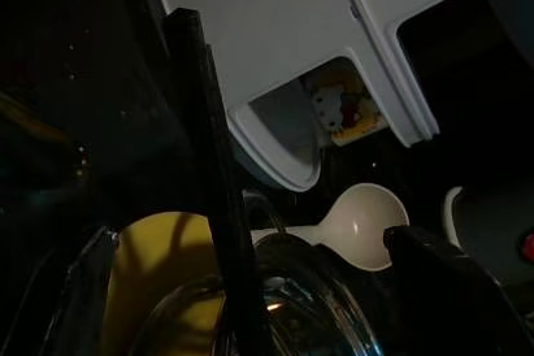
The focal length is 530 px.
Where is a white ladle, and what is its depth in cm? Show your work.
Location: (367, 209)
Edge pixels: (336, 251), (370, 183)
Apparent size = √((370 - 336)² + (251 - 183)²) = 76 px
Real size ≈ 6.7 cm
Distance from the camera = focal length · real size / apparent size = 530 · 6.7 / 76 = 46.7 cm
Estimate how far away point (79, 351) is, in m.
0.08
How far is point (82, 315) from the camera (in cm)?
8.5
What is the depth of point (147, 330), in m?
0.16
